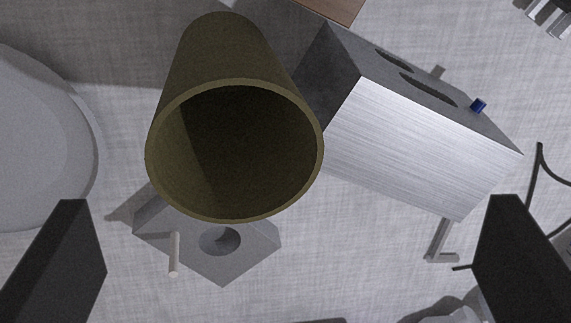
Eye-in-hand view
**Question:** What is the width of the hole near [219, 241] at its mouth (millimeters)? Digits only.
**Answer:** 31

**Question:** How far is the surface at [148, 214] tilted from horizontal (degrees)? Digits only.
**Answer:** 89

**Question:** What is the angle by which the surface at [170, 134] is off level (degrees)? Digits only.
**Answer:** 84

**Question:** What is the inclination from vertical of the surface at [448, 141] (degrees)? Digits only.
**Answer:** 90

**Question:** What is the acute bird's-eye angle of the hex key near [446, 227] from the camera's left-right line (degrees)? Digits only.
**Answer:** 82

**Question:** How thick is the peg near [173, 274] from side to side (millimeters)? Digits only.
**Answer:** 6

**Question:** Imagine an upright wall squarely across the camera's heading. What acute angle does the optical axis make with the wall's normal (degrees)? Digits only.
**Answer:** 52

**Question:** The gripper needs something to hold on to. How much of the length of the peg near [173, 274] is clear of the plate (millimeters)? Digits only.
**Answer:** 37

